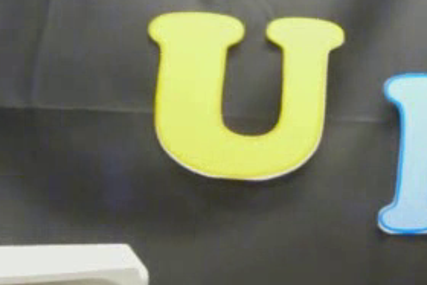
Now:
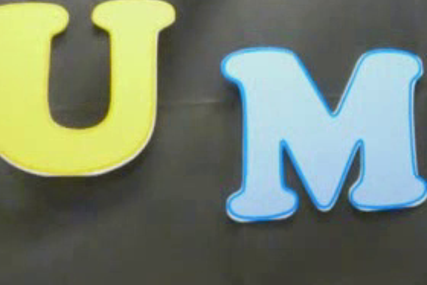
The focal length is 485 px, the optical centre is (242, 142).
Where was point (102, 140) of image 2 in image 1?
[271, 149]
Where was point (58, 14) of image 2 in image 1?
[234, 26]
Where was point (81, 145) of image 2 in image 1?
[250, 151]
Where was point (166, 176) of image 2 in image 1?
[324, 185]
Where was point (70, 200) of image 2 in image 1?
[230, 202]
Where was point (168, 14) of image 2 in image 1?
[338, 36]
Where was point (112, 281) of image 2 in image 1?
[262, 281]
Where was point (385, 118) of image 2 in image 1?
out of view
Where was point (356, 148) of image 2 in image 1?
out of view
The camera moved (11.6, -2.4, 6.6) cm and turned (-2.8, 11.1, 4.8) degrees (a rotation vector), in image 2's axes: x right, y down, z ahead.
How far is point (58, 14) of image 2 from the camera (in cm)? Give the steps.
Match in image 1: (234, 26)
Lens distortion: too large to triangulate
Estimated depth ~ 78.6 cm
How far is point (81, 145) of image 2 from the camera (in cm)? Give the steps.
Match in image 1: (250, 151)
Lens distortion: too large to triangulate
Estimated depth ~ 77.8 cm
